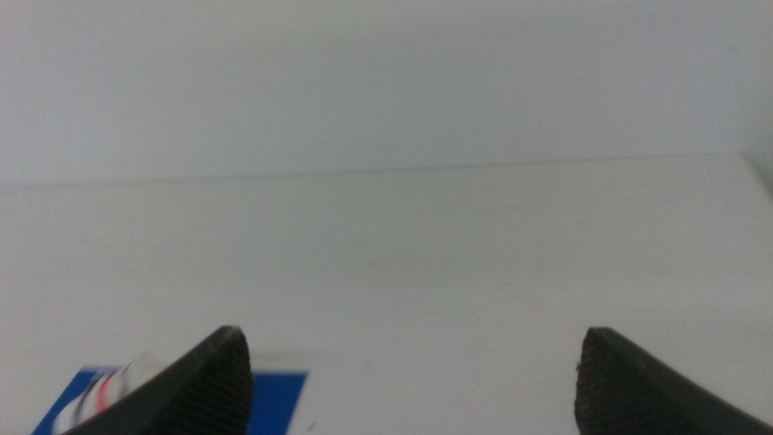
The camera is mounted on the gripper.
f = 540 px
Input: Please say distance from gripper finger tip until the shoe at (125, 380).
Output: 32.0 cm from the fingertips.
